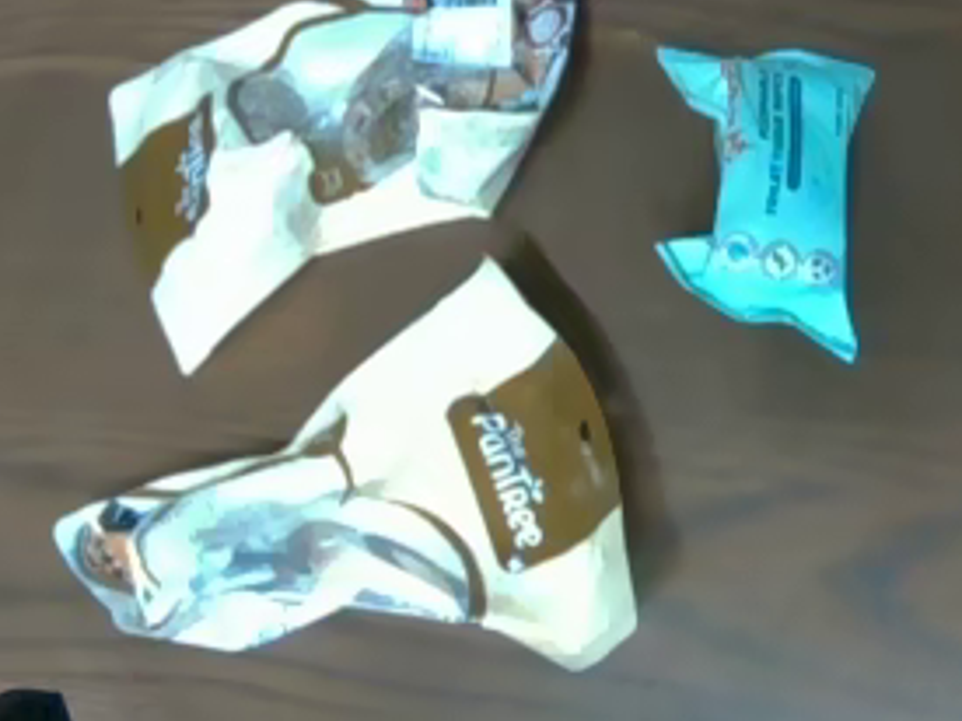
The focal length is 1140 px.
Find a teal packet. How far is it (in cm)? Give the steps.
Location: (767, 190)
Opposite edges: (752, 322), (767, 52)
Span in pixels = sqrt((767 - 752)^2 + (322 - 52)^2) = 270 px
Physical span ≈ 10.5 cm
Depth = focal length * physical span / span in pixels = 1140 * 10.5 / 270 = 44.3 cm
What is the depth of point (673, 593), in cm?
42.6
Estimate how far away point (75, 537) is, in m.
0.451
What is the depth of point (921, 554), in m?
0.413
